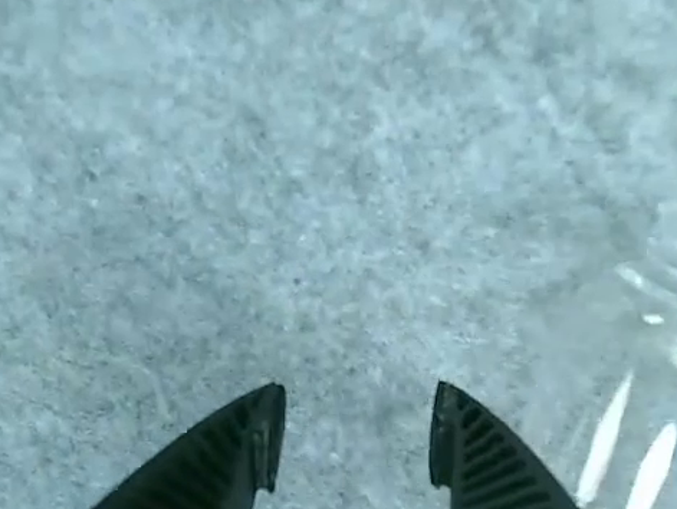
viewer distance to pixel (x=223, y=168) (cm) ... 13
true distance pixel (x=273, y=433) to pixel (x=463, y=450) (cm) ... 3
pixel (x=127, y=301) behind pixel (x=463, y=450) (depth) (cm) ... 4
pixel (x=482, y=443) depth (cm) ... 11
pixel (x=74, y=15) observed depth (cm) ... 12
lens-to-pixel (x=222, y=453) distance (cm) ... 11
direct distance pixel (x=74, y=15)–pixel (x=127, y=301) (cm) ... 6
